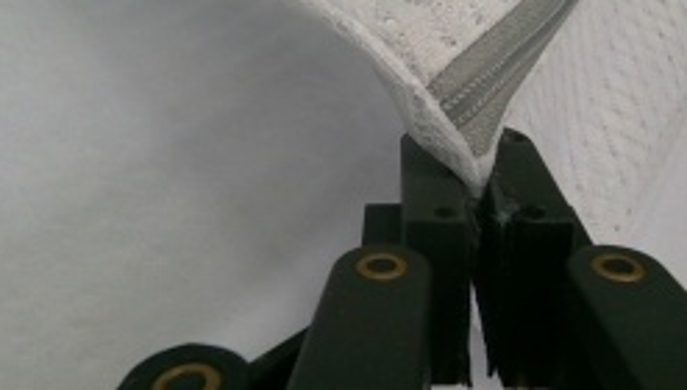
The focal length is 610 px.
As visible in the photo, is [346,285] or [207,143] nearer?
[346,285]

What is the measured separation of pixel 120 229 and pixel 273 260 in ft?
0.091

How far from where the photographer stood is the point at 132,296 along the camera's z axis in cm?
10.9

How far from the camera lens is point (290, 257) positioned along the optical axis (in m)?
0.120

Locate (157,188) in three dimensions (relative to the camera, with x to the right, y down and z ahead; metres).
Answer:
(-0.034, -0.001, 0.115)

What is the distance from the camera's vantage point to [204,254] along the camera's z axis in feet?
0.377

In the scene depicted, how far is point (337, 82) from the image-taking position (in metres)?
0.134

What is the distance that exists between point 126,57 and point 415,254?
74 mm

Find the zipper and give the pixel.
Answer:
[535,40]

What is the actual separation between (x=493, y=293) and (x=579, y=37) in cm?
11.4

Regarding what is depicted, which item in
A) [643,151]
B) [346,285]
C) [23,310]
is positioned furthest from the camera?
[643,151]

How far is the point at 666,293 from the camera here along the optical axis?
0.065m

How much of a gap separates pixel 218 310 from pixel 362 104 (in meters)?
0.054

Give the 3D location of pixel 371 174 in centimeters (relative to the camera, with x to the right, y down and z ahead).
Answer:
(0.6, -0.5, 13.2)

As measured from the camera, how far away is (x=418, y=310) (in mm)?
66

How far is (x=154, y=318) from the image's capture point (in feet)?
0.358

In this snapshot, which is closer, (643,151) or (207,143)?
(207,143)

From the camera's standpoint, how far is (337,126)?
131mm
